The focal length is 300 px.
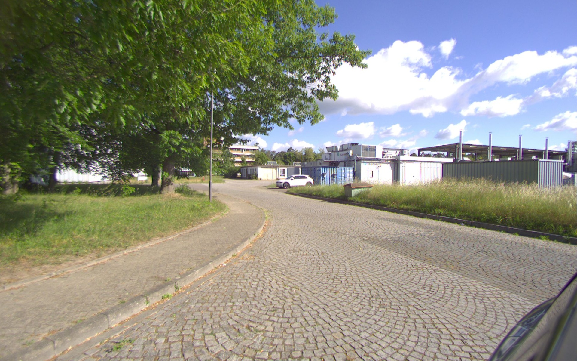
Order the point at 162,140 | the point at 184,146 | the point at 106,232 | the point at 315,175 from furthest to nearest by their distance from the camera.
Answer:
the point at 315,175 > the point at 184,146 > the point at 162,140 > the point at 106,232

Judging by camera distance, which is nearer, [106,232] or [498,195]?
[106,232]

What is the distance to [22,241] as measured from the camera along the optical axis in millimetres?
4986

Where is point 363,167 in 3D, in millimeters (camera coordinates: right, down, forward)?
(10355, -1253, 39087)

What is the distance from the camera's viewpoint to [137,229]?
6502 mm

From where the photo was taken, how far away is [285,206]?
1435cm

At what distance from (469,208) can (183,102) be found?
1117cm

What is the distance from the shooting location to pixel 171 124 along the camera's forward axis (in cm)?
1527

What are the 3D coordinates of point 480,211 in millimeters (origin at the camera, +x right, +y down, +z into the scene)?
(7225, 1226, 10990)

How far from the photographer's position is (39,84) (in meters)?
3.47

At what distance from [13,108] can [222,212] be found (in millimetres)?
7585

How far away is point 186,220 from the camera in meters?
8.01

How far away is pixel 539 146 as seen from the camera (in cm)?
5678

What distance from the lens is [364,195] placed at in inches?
703

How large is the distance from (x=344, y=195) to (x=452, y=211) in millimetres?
7887

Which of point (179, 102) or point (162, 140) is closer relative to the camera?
point (179, 102)

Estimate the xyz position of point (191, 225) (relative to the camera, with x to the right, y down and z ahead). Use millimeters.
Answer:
(-2449, 1214, 7824)

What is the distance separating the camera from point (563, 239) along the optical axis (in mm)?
8116

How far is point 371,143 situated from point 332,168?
6792 mm

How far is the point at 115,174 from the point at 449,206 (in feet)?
53.1

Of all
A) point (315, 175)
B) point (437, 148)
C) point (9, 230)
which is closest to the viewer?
point (9, 230)

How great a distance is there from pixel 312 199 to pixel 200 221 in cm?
1168

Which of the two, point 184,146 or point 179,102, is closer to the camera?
point 179,102
